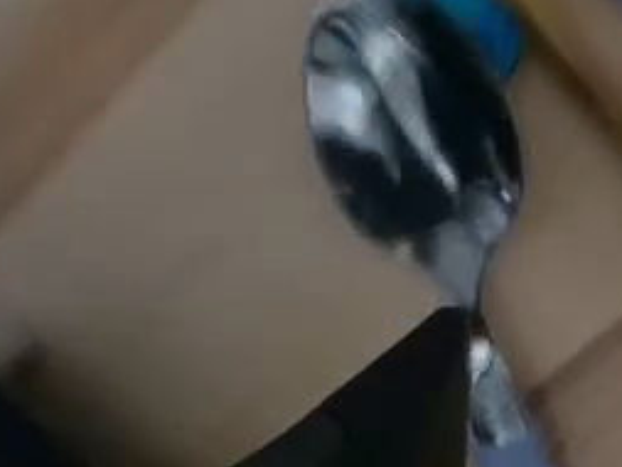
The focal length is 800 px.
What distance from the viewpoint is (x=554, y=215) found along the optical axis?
0.132 m

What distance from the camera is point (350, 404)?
7.6cm

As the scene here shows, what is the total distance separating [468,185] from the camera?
4.77 inches

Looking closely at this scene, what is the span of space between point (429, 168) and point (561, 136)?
0.025 m

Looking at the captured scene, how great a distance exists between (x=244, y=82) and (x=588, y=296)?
2.75 inches

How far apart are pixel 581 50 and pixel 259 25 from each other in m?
0.054

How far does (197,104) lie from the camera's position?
144mm

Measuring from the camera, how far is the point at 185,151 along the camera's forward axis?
0.147 m

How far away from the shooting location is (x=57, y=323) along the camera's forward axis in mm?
164

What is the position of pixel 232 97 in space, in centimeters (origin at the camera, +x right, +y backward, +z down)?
(-1.3, -14.2, -2.3)

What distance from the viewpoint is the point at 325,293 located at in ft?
0.484

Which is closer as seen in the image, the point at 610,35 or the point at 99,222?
the point at 610,35

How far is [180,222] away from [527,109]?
65mm

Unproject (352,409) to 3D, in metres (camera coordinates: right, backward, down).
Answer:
(0.004, -0.075, 0.016)

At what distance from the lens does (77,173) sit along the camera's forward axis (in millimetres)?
154

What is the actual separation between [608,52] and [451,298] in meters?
0.050

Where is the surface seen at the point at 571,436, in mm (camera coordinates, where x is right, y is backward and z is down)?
(48, -142, 38)

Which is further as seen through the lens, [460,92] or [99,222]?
[99,222]

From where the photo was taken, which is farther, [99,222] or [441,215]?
[99,222]

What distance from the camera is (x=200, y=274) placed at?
153 millimetres

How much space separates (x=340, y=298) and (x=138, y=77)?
51mm
